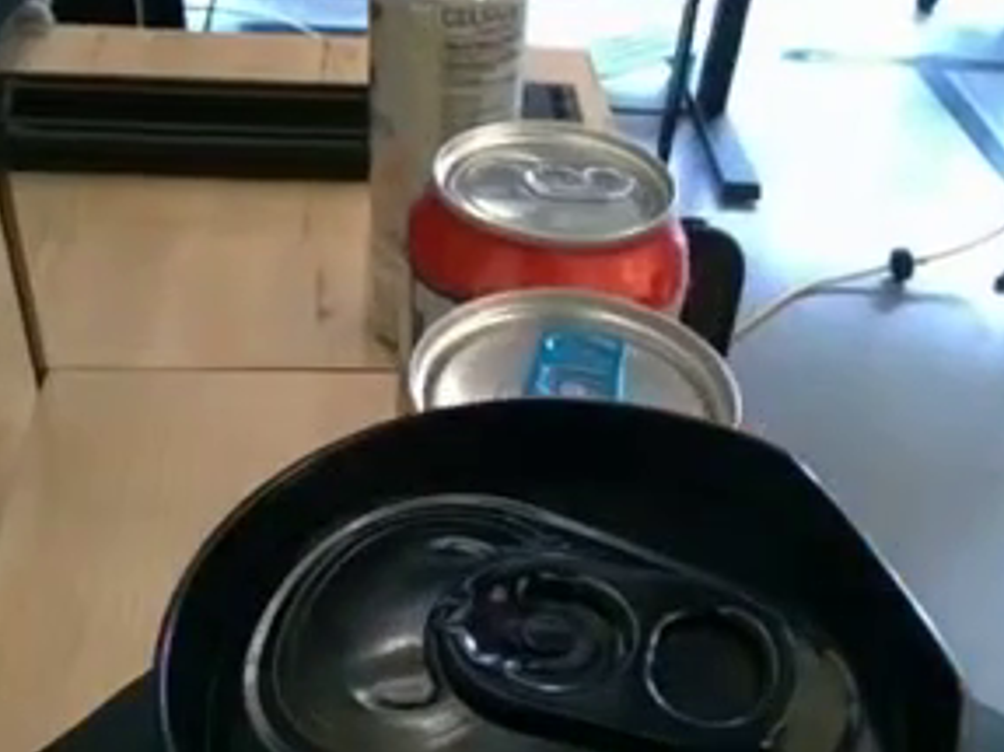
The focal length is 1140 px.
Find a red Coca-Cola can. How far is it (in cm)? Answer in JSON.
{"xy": [543, 208], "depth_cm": 24.7}
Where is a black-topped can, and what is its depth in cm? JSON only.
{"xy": [568, 715], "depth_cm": 7.3}
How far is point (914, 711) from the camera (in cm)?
7.7
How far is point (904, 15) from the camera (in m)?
3.206
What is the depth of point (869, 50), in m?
3.033
